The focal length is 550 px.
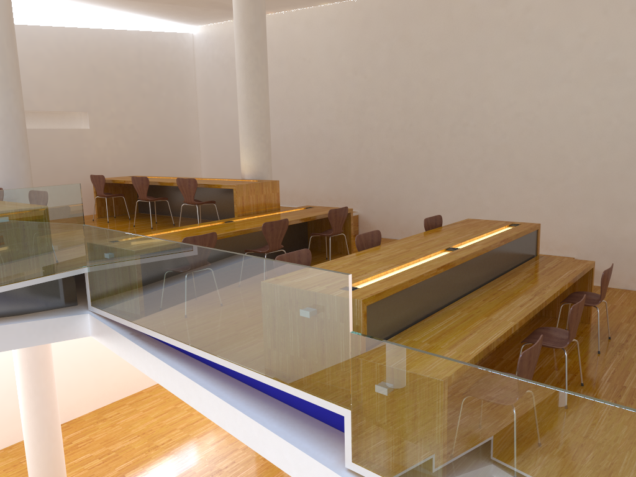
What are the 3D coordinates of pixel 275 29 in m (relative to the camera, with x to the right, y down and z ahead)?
(-0.70, -3.42, 9.02)

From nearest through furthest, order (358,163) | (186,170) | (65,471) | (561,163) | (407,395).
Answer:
1. (407,395)
2. (561,163)
3. (65,471)
4. (358,163)
5. (186,170)

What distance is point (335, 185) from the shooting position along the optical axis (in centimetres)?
874

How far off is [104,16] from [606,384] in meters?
8.84

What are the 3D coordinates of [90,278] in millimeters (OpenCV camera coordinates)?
(-2105, 370, 5093)

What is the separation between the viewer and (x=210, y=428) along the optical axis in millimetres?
8665

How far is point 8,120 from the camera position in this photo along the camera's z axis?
6112mm

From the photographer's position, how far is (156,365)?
437 centimetres

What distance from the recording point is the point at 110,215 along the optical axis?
870 cm

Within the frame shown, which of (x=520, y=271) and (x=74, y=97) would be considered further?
(x=74, y=97)

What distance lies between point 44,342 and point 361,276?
301cm

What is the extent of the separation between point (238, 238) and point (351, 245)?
1502 mm

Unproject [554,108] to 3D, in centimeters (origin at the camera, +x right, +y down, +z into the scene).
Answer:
(282, -155, 655)

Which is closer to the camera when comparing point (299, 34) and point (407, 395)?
point (407, 395)

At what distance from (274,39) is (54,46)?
132 inches

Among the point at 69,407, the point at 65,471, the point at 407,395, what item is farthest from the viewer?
the point at 69,407

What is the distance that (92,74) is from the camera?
880 centimetres

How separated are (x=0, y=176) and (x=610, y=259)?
23.1ft

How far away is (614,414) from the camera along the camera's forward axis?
2.10 meters

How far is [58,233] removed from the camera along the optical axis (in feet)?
15.9

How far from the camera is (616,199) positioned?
629cm

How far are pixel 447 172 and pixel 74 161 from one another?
5.74 meters

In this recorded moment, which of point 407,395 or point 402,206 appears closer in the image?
point 407,395
